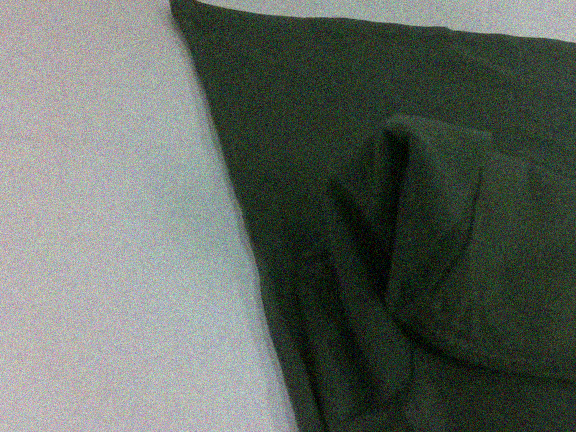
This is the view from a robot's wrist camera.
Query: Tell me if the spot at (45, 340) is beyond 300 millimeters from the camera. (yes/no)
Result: no
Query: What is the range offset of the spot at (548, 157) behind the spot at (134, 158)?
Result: 92 millimeters
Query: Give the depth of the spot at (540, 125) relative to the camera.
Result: 403 millimeters
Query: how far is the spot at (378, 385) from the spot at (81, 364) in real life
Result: 112 millimeters
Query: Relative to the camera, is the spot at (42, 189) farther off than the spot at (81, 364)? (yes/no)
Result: yes
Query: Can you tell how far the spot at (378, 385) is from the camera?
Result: 214 millimeters
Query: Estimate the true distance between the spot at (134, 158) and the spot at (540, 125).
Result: 292 millimeters
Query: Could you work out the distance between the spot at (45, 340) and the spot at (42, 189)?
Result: 80 millimeters
